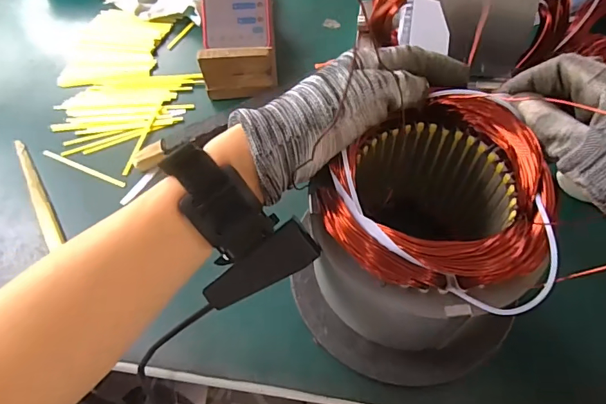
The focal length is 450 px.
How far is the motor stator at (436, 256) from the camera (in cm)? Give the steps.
Edges: (436, 91), (436, 385)
True span ~ 21.3 cm
Span in pixels = 385 - 91 = 294 px
Distance = focal length * true span / span in pixels = 450 * 21.3 / 294 = 32.6 cm
